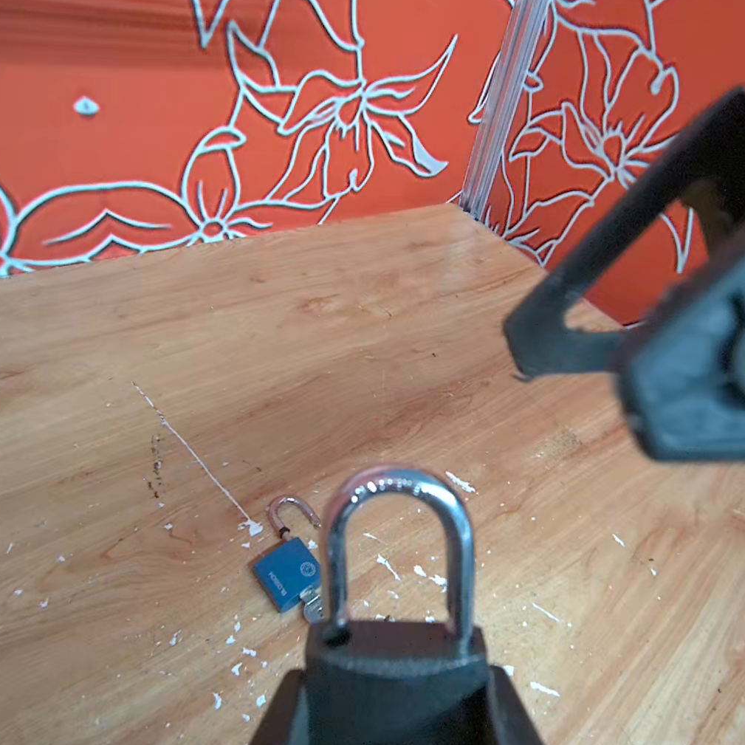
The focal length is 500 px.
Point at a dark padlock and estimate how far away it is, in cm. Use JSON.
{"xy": [396, 678], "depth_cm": 8.3}
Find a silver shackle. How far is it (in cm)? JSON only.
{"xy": [351, 496], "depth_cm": 8.7}
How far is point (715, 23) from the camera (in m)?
0.558
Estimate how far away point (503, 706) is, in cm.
8.1
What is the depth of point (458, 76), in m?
0.721
